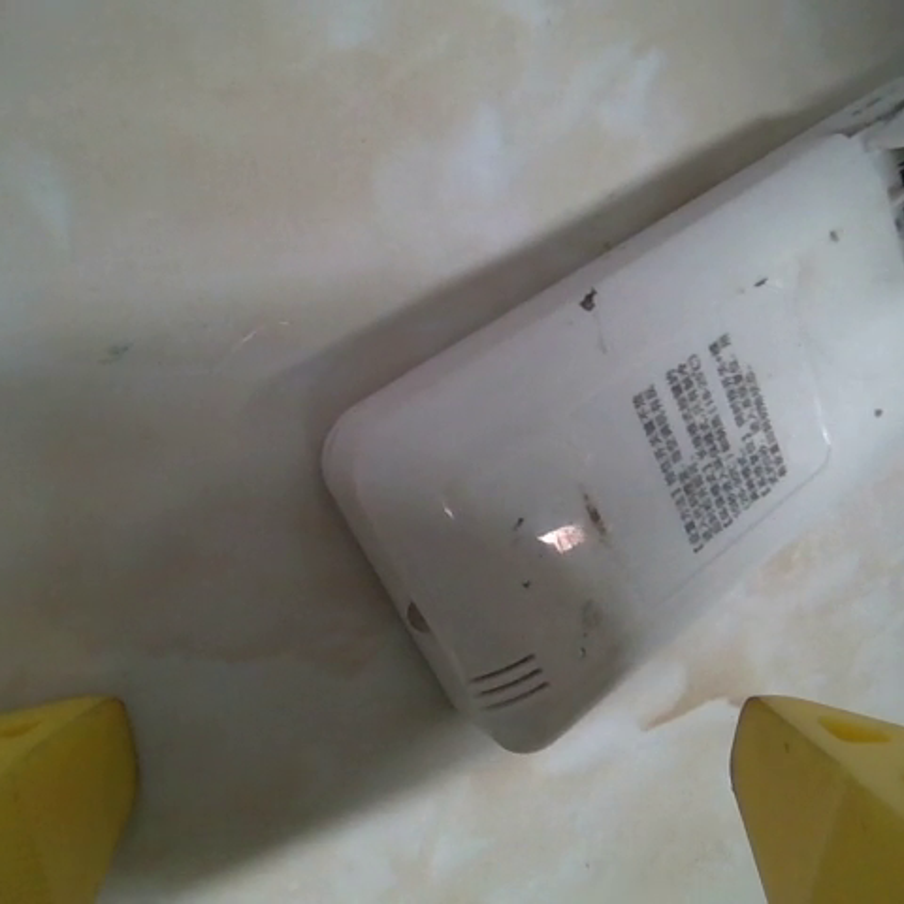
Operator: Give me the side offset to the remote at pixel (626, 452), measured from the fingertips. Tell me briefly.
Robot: It's 1.0 in to the right.
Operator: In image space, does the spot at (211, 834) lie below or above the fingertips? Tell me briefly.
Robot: The spot at (211, 834) appears below the fingertips in the picture.
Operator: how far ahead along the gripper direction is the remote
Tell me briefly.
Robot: Still 0.7 in.
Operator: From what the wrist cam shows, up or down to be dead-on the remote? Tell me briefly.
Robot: Needs to go up.
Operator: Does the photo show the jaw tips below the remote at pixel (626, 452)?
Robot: Yes.
